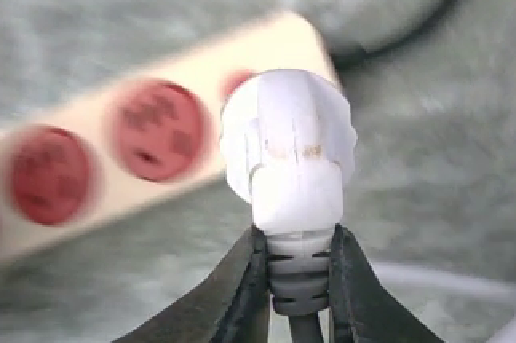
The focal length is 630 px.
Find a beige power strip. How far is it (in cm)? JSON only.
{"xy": [130, 145], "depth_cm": 22.9}
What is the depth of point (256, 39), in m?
0.225
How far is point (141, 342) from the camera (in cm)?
8.3
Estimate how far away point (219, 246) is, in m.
0.257
